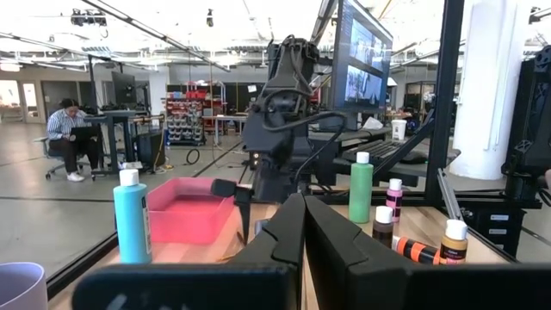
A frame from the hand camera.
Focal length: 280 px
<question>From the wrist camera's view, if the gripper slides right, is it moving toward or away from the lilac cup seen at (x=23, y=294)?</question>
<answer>away from</answer>
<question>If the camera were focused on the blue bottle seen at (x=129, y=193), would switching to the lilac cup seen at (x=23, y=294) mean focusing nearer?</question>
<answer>yes</answer>
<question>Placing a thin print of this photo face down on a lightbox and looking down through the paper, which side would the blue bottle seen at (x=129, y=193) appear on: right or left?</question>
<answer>right</answer>
